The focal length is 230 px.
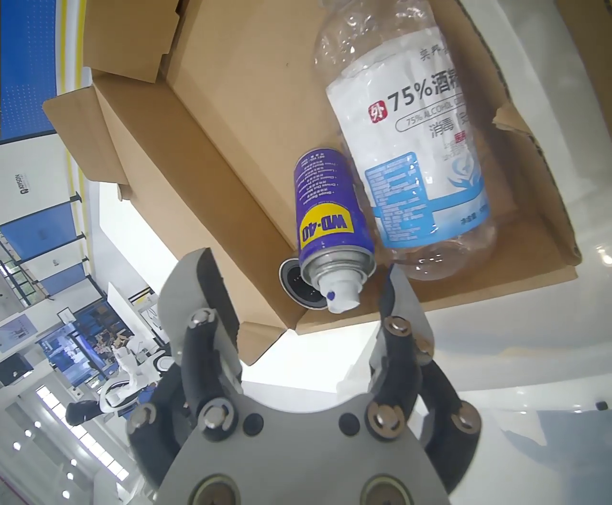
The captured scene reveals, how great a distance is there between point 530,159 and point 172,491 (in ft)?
0.561

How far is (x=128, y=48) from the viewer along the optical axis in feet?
0.598

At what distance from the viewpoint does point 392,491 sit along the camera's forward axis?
1.83 inches

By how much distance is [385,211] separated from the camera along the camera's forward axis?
12.3cm

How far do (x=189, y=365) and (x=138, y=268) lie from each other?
690 millimetres

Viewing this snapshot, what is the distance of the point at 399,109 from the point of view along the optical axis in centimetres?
9.7

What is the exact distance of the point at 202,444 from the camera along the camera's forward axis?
5.5 centimetres

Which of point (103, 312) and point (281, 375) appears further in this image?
point (103, 312)

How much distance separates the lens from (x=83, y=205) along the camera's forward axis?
10.832 feet

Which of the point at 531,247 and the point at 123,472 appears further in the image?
the point at 123,472

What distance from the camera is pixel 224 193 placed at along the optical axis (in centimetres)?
23.8

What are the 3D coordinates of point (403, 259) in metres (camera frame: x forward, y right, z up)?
(0.137, 0.061, 0.002)

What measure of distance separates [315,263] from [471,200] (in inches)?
3.16

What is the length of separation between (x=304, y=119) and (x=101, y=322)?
6.292 m

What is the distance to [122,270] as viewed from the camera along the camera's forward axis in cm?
380.0

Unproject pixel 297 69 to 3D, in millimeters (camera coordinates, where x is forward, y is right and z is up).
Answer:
(162, -3, 142)

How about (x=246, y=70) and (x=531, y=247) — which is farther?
(x=246, y=70)
